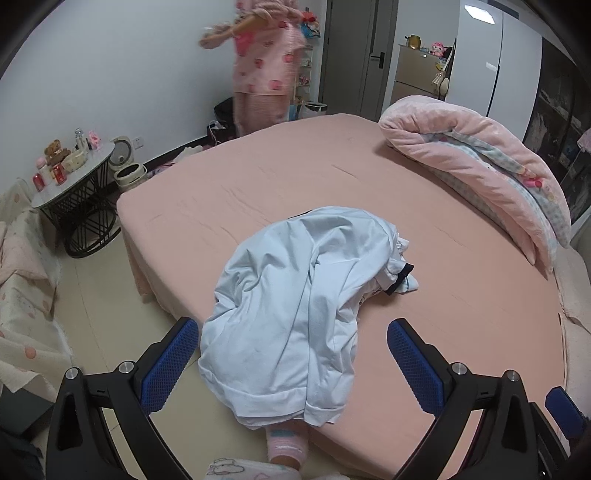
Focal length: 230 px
- The bed at (461, 295) — depth? I need it in millimetres. Roughly is fine. Just the number.
= 403
- Is the pale blue shirt at (295, 314) less than 570 mm away from where the picture was taken?
= yes
- Camera distance of the spot at pixel (201, 170)? I need it in millimetres. Roughly is fine. Just the number.
= 649
- Q: distance between the bed at (461, 295) and the spot at pixel (358, 99)? I need it in millimetres. Roughly is fine. Just the number.
= 2765
